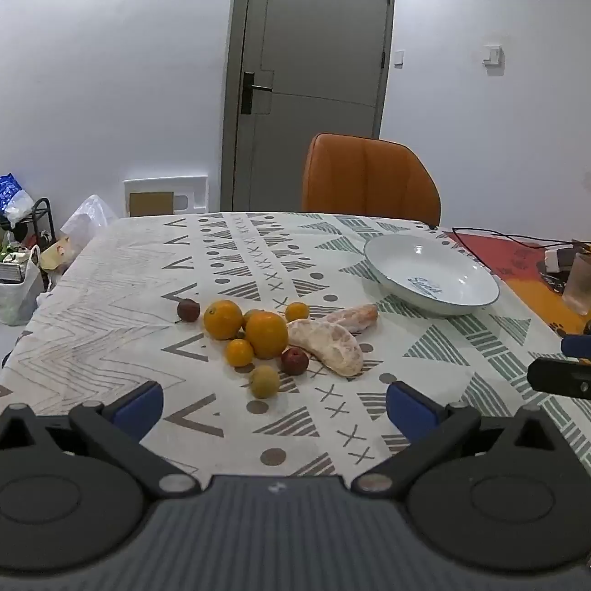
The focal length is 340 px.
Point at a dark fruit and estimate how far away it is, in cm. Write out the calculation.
Pixel: (294, 362)
Endpoints: (294, 347), (294, 375)
Size in the image = 375 - 347 = 28 px
True size ≈ 2.4 cm
Distance = focal length × true size / size in the image = 340 × 2.4 / 28 = 29.1 cm
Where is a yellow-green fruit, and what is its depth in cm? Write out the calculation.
Pixel: (263, 378)
Endpoints: (264, 365), (264, 398)
Size in the image = 398 - 365 = 33 px
True size ≈ 2.6 cm
Distance = focal length × true size / size in the image = 340 × 2.6 / 33 = 26.8 cm
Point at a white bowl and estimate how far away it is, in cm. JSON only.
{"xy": [430, 276], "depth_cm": 47.5}
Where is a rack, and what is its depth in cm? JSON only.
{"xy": [42, 208], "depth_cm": 148.0}
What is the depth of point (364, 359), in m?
0.321
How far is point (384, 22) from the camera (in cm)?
134.2
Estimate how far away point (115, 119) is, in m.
1.402
